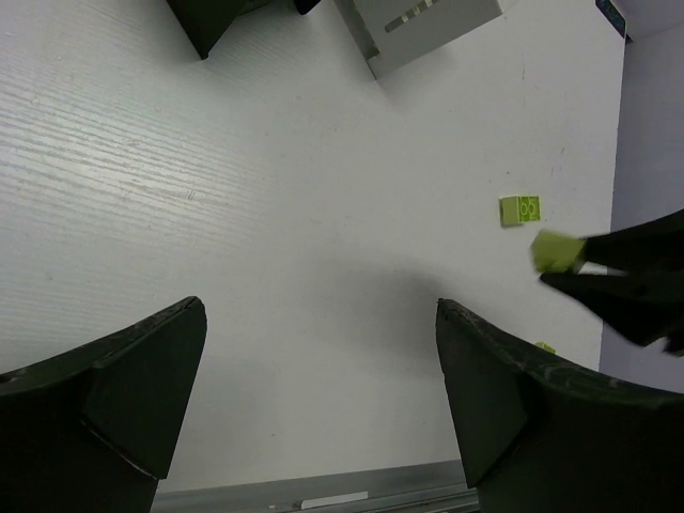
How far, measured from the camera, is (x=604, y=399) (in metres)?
0.061

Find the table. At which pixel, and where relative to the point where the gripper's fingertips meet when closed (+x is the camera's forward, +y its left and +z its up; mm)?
[321,493], offset (202, 6, -179)

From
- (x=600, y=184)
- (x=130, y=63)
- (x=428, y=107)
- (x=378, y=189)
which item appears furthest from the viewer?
(x=600, y=184)

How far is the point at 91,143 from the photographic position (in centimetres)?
25.6

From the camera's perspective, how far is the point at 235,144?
0.309 m

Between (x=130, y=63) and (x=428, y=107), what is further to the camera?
(x=428, y=107)

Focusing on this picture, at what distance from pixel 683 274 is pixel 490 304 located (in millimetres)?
258

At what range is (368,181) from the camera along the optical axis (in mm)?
381

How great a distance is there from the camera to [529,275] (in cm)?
52.9

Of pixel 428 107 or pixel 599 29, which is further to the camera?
pixel 599 29

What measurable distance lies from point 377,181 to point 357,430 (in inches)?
8.87

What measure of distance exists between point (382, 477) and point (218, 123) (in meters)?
0.339

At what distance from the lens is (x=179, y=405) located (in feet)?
0.410

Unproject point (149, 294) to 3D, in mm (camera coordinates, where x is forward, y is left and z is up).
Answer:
(275, 122, -22)

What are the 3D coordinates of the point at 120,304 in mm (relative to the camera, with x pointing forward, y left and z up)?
(265, 136, -28)

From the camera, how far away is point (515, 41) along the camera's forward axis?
0.514 m

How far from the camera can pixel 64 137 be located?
248 millimetres

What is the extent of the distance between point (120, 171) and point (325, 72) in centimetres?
18.7
